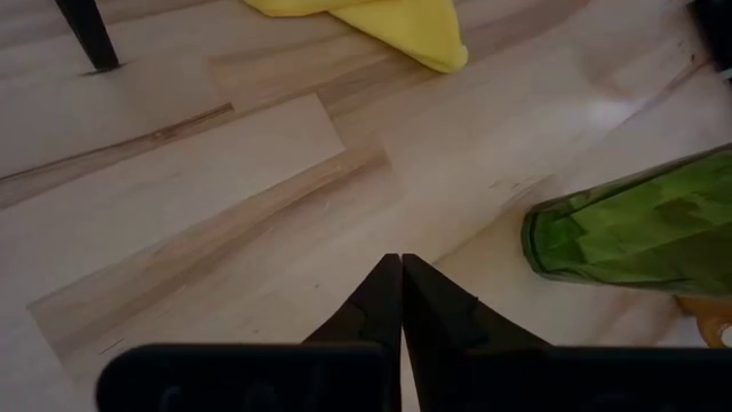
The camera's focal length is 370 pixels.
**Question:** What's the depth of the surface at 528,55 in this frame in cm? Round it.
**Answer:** 33 cm

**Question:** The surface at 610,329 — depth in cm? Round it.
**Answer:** 31 cm

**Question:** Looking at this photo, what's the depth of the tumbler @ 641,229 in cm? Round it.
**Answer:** 20 cm

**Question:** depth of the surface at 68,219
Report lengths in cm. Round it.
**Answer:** 17 cm

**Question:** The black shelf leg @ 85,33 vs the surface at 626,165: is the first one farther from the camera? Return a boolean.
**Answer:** false

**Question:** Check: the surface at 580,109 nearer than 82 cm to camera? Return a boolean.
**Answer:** true

